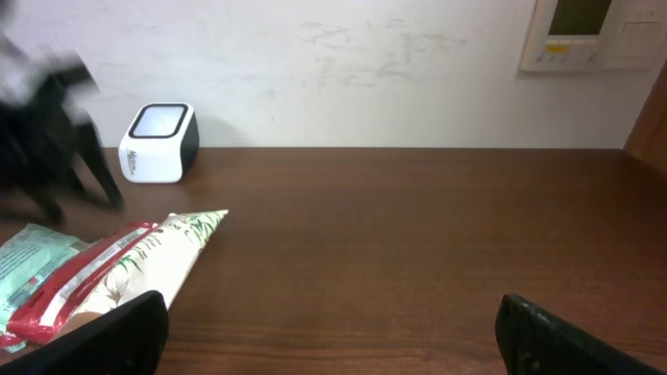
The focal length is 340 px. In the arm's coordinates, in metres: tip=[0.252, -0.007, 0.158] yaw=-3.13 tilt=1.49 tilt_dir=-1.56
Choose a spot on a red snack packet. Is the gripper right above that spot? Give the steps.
Red snack packet: at (38, 321)
Going straight down, the gripper lands: below the picture
Gap right in the picture ≈ -0.235 m
Gap up in the picture ≈ 0.114 m
Picture right, in the arm's axes = (cos(yaw), sin(yaw)) = (cos(-3.13), sin(-3.13)) = (-1.000, -0.012)
Picture up, in the arm's axes = (-sin(yaw), cos(yaw)) = (0.012, -1.000)
Move = gap right × picture right + gap up × picture up = -0.235 × (-1.000, -0.012) + 0.114 × (0.012, -1.000) = (0.236, -0.111) m
Goal = tip + move = (0.252, -0.007) + (0.236, -0.111) = (0.488, -0.118) m
Distance to move = √(0.236² + (-0.111)²) = 0.261 m
Lined up (within 0.02 m)? 0.261 ≥ 0.02, so no
